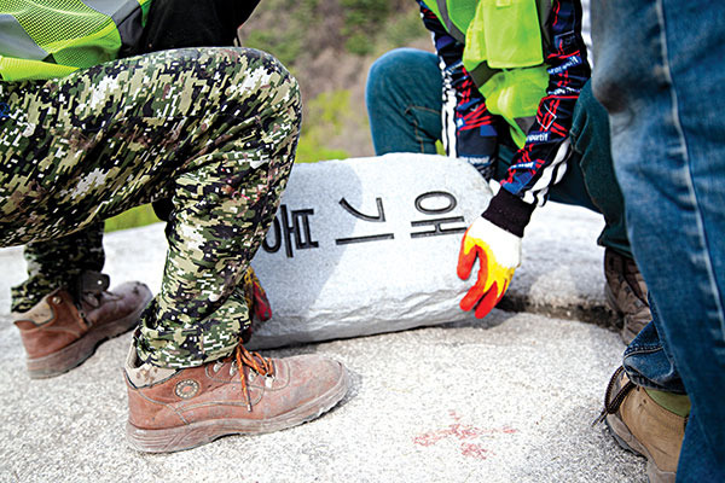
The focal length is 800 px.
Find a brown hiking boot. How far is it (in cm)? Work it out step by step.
Location: (227, 397)
Endpoints: (128, 412), (346, 380)
Apparent span = √((346 − 128)² + (412 − 380)²) = 220 px
Physical span ≈ 29.0 cm
Distance = focal length × physical span ÷ apparent span = 800 × 29.0 ÷ 220 = 105.5 cm
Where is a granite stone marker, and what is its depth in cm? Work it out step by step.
Location: (367, 248)
Endpoints: (249, 344), (481, 178)
Apparent span = √((481 − 249)² + (344 − 178)²) = 285 px
Physical span ≈ 46.8 cm
Distance = focal length × physical span ÷ apparent span = 800 × 46.8 ÷ 285 = 131.4 cm
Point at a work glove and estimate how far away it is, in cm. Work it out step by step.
Location: (491, 267)
Endpoints: (480, 318), (492, 223)
Apparent span = √((492 − 480)² + (318 − 223)²) = 96 px
Physical span ≈ 14.9 cm
Distance = focal length × physical span ÷ apparent span = 800 × 14.9 ÷ 96 = 124.2 cm
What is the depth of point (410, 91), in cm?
157.6
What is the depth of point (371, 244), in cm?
132.2
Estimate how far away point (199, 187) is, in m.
0.997
